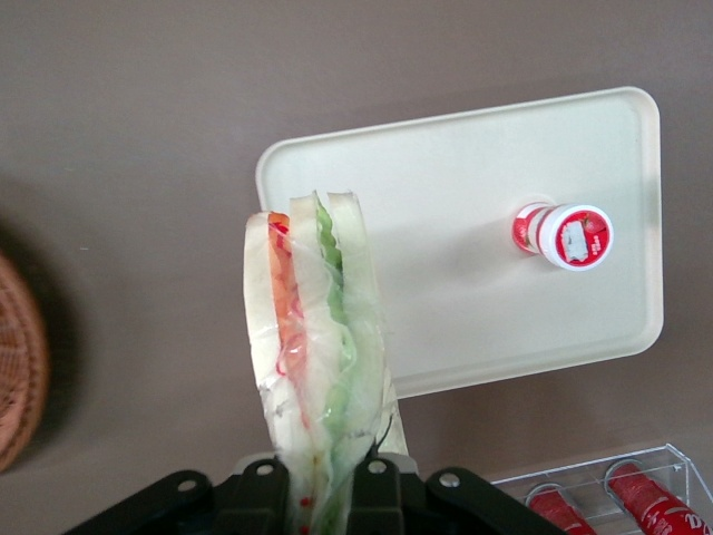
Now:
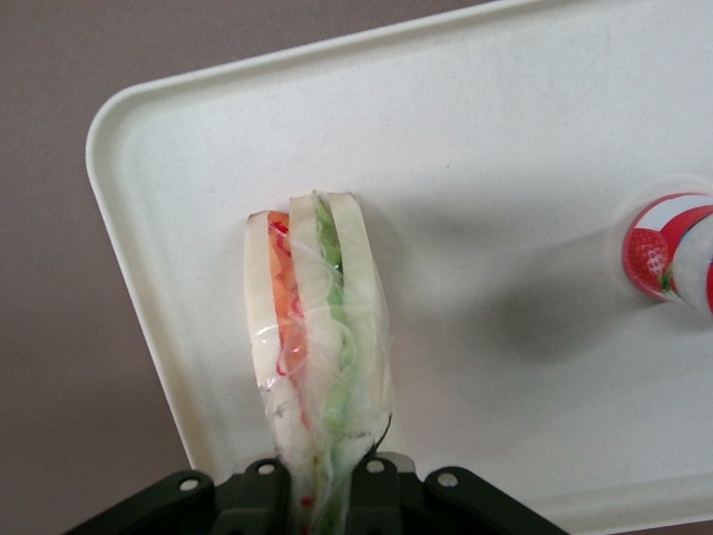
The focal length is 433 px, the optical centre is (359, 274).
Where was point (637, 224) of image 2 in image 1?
[518, 216]
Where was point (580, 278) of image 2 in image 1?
[493, 242]
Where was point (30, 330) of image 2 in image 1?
[205, 263]
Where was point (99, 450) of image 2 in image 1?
[233, 335]
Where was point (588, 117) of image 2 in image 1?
[495, 165]
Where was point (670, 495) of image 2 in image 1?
[539, 360]
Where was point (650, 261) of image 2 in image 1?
[525, 234]
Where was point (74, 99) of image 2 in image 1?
[248, 144]
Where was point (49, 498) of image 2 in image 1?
[200, 365]
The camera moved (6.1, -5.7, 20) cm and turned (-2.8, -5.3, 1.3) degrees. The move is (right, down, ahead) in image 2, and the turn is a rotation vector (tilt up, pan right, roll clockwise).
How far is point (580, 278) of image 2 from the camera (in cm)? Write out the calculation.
Same point in image 1: (493, 242)
Lens distortion: small
Corrected for the turn = (493, 242) rotated by (2.8, 5.3, -1.3) degrees = (538, 216)
Disparity in y = 216 - 278 = -62 px
Pixels from centre = 216 - 274 = -58 px
Depth = (focal length × move down - pixels from centre × move ahead) / disparity = (433 × (-5.7) - (-58) × 20) / (-62) = (-2468.1 - (-1160)) / (-62) = -1308.1 / (-62) = 21.1 cm
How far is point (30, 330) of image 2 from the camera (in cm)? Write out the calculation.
Same point in image 1: (205, 263)
Lens distortion: small
Corrected for the turn = (205, 263) rotated by (2.8, 5.3, -1.3) degrees = (248, 245)
Disparity in x = 248 - 30 = 218 px
Pixels from centre = 248 - 359 = -111 px
Depth = (focal length × move right - pixels from centre × move ahead) / disparity = (433 × 6.1 - (-111) × 20) / 218 = (2641.3 - (-2220)) / 218 = 4861.3 / 218 = 22.3 cm
